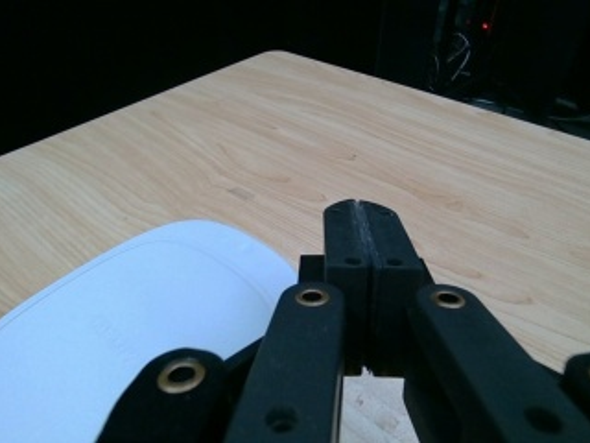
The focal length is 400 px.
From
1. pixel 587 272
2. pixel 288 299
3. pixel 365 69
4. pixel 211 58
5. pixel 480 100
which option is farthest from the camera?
pixel 480 100

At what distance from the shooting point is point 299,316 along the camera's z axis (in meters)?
0.07

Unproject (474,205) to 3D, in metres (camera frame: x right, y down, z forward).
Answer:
(0.148, -0.013, 0.319)

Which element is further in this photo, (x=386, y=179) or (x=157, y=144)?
(x=157, y=144)

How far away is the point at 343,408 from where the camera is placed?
20.5 cm

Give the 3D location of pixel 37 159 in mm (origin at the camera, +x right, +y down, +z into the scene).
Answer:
(-253, -61, 412)

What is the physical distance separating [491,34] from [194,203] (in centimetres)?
172.6

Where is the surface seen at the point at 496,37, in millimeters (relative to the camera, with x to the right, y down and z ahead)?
(807, -734, 1538)

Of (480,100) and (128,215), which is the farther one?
(480,100)

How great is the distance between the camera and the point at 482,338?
2.34 inches

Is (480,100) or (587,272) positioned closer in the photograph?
(587,272)

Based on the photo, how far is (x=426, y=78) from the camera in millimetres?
1510

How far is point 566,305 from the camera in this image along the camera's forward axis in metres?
0.24

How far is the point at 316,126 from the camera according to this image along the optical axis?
0.43m

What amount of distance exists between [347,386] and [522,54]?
5.291 ft

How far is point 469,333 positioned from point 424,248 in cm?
23.6

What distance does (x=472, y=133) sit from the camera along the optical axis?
40.6 centimetres

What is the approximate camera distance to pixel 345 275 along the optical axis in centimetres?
7.9

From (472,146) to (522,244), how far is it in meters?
0.14

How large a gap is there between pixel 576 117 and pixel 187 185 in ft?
5.84

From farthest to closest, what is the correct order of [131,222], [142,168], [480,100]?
[480,100], [142,168], [131,222]

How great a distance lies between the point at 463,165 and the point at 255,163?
0.20 m

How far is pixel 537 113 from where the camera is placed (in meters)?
1.43
